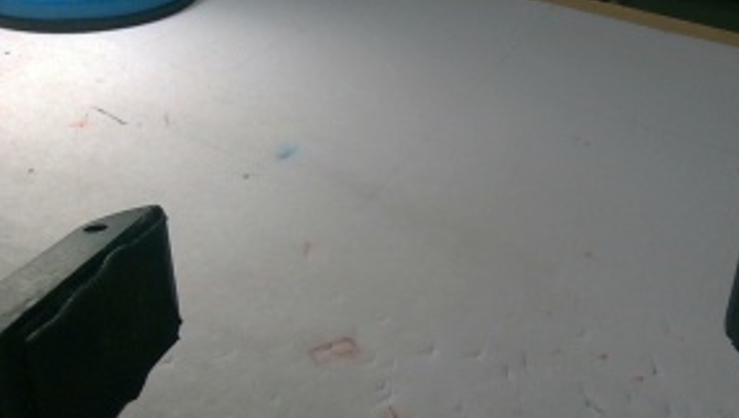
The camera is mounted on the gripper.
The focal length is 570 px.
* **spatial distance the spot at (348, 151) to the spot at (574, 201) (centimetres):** 10
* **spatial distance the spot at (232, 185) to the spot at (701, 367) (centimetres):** 17
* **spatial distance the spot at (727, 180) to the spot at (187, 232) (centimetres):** 23
